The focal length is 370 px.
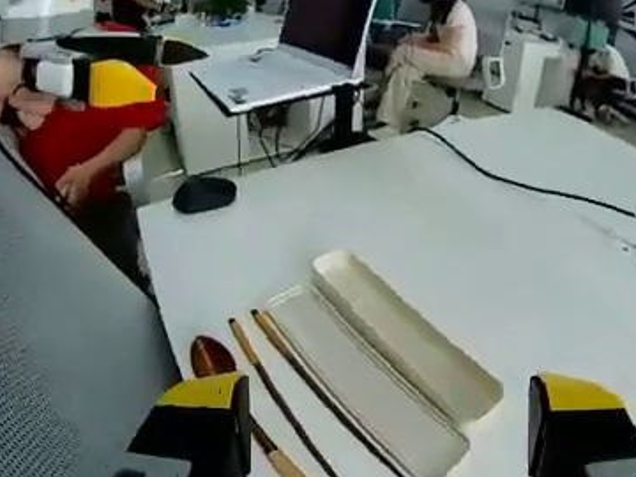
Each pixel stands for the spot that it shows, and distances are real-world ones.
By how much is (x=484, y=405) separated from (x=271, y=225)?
34.7cm

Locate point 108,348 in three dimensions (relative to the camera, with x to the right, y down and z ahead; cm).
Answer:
(-18.7, 9.8, 28.2)

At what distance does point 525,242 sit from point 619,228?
209 millimetres

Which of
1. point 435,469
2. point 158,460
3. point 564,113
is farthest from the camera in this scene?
point 564,113

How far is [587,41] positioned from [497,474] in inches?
164.12

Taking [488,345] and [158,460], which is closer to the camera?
[158,460]

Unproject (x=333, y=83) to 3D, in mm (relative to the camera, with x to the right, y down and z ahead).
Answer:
(21, -281, 642)

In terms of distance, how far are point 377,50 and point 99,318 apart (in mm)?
2691

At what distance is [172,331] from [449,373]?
0.28m

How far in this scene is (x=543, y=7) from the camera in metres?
3.76

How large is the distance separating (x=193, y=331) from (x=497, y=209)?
1.496 ft

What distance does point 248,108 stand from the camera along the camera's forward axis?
58.3 centimetres

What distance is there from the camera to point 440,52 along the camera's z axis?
2047 millimetres

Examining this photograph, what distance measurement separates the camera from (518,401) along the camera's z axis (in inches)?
11.05

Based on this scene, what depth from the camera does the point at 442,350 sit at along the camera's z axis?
31.8 centimetres

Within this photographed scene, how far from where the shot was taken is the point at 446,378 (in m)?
0.30

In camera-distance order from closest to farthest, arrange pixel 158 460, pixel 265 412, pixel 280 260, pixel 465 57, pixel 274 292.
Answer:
1. pixel 158 460
2. pixel 265 412
3. pixel 274 292
4. pixel 280 260
5. pixel 465 57

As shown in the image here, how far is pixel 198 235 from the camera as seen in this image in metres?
0.49

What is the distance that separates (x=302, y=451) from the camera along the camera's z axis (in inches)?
10.48

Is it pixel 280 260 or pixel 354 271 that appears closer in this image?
pixel 354 271

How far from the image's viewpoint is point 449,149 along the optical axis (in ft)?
2.27

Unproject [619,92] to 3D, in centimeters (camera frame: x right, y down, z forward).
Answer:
(331.7, -162.6, 293.5)
